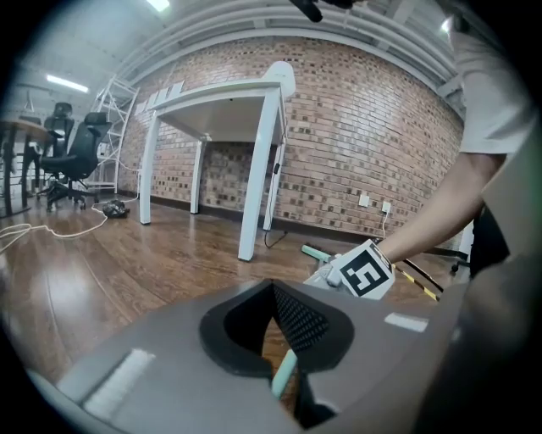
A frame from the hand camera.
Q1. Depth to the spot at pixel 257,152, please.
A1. ~17.3in

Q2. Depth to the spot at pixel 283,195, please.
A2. ~41.4in

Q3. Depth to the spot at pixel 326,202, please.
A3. ~39.9in

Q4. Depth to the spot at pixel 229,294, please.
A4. ~2.9in

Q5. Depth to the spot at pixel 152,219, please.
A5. ~29.6in

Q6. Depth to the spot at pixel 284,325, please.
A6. ~3.1in

